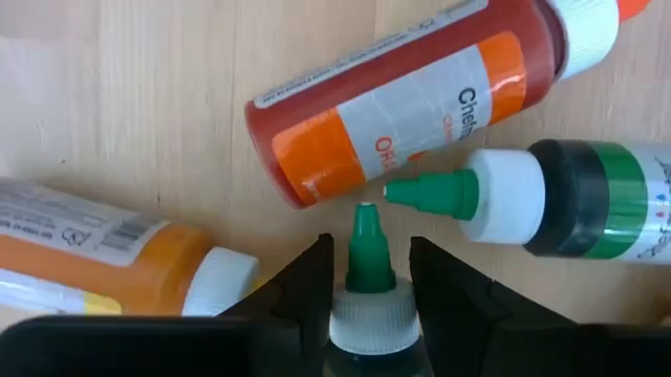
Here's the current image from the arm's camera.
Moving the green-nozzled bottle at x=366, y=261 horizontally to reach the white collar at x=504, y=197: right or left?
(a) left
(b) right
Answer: b
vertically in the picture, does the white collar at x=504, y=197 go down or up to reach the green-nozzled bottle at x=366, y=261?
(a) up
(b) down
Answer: b
